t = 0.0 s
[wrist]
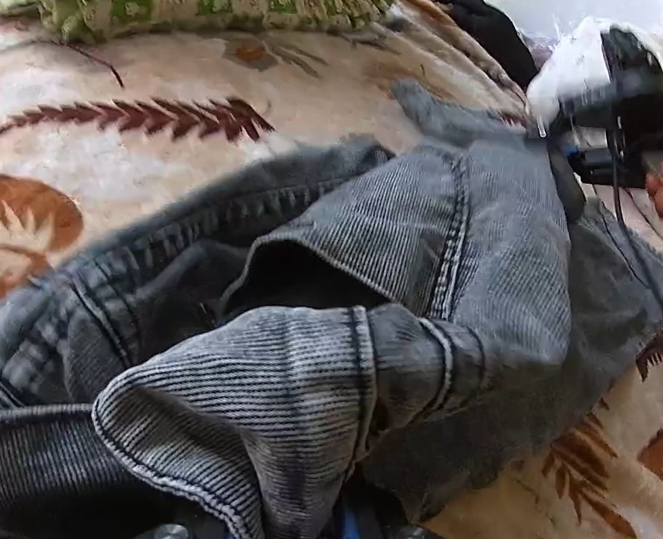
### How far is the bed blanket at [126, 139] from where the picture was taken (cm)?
Roughly 26.0 centimetres from the viewpoint.

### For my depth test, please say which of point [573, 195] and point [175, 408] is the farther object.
Probably point [573, 195].

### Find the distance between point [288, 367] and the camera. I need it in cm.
I'd estimate 8.8 centimetres.

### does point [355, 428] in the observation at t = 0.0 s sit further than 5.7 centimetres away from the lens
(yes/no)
Yes.

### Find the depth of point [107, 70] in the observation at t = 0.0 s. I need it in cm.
Depth: 31.6 centimetres.

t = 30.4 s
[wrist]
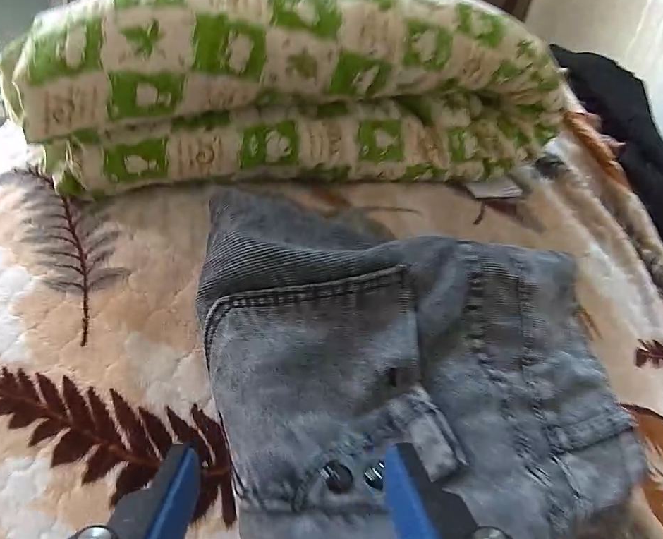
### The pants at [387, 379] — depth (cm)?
About 19.7 centimetres.

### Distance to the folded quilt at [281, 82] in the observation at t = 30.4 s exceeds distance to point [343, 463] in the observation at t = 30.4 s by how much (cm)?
Something like 9.1 centimetres.

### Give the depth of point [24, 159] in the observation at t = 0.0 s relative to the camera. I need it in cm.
22.5 centimetres, roughly.

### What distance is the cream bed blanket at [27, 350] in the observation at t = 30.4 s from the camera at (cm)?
Around 20.2 centimetres.

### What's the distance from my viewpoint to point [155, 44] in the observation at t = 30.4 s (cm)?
20.4 centimetres.

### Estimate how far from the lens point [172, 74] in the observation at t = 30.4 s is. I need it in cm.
About 21.7 centimetres.

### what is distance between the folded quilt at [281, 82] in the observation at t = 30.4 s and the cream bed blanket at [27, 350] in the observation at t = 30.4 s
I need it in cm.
approx 22.2 centimetres

